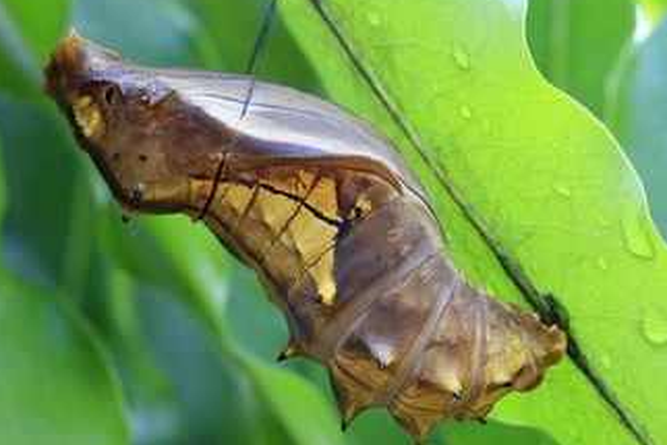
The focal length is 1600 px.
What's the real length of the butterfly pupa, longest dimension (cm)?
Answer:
about 2.9 cm
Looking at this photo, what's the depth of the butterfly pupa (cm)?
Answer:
about 8.0 cm
